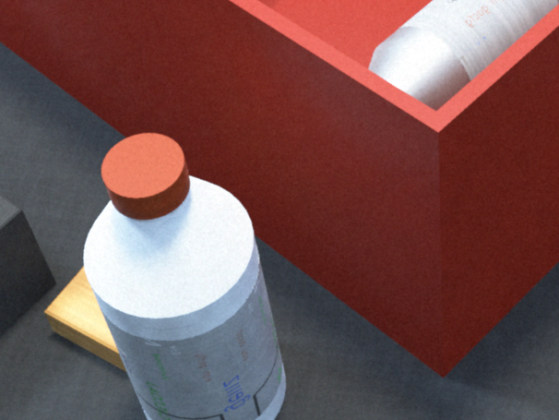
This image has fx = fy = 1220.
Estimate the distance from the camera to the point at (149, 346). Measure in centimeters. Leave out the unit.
47.5
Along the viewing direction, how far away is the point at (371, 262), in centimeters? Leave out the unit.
53.2
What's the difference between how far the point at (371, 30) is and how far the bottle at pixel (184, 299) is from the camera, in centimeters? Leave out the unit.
23.7
